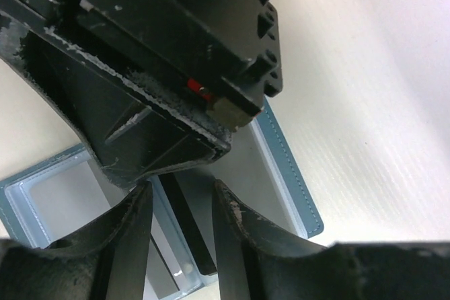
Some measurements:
(1) Is the card holder near (291, 184) on the left or right of the gripper as seen in the photo?
Solution: right
(2) whats the distance to the credit card near (189, 225) from the gripper fingers
Solution: 2.2 cm
